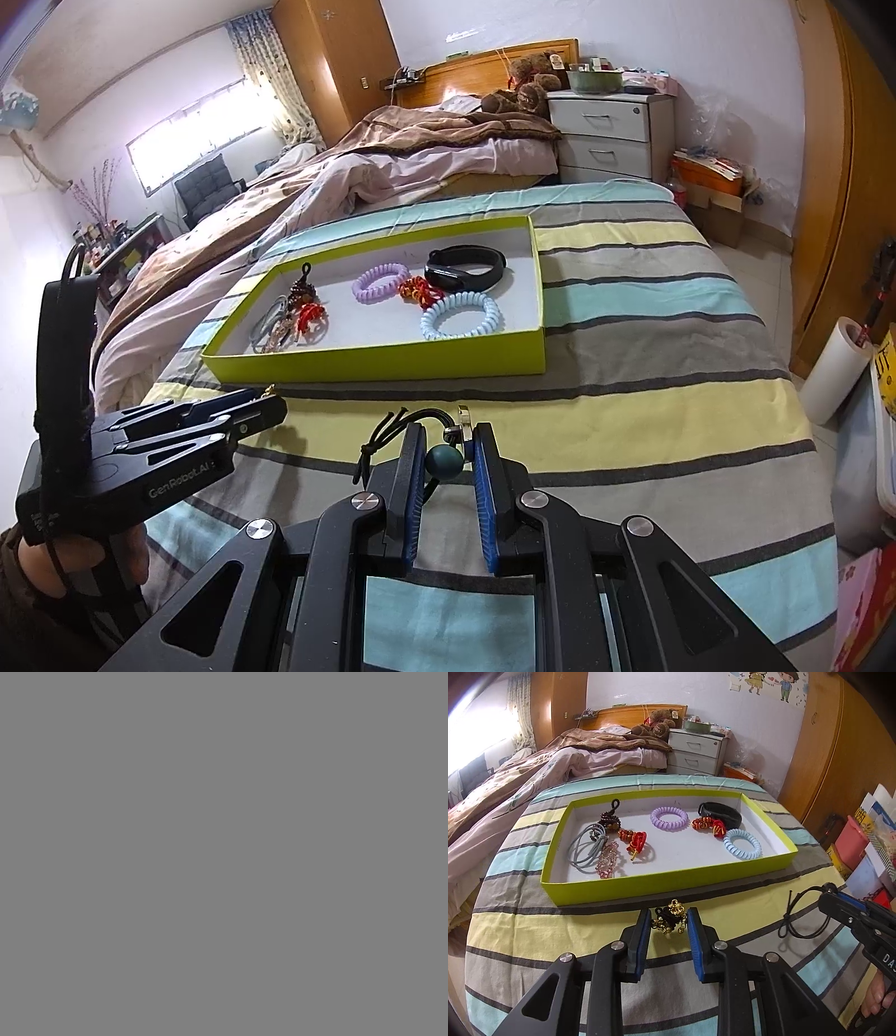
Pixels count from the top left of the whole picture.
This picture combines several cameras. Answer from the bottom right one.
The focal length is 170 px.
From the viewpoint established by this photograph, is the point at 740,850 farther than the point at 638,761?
No

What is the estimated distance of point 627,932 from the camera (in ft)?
0.30

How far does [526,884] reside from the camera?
14.0 cm

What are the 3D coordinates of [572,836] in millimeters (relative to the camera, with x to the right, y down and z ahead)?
(-128, -41, 197)

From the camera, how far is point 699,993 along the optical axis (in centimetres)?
10.2

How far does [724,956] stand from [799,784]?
1.29 m

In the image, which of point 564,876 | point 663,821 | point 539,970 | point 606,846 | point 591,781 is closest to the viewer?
point 539,970

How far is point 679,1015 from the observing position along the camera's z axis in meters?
0.09

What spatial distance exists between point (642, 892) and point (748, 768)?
166.8 cm

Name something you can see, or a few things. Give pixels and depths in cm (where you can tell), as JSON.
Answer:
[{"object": "lime-green tray", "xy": [672, 884], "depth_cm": 14.8}, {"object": "white nightstand", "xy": [697, 753], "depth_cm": 102.7}, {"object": "pink crystal clip", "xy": [608, 859], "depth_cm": 17.3}, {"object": "brown bead bracelet", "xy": [609, 820]}, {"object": "purple coil tie", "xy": [669, 818]}, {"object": "black-and-gold beaded bracelet", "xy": [670, 919]}]

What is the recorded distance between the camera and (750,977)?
0.205 ft

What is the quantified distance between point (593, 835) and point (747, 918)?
19.9 cm

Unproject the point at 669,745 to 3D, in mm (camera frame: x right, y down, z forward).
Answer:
(-9, -910, 1049)

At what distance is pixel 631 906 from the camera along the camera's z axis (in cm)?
14.5

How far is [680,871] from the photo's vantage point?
13.4cm

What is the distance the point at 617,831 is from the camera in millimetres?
205

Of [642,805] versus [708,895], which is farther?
[642,805]

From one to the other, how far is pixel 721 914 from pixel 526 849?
0.25m
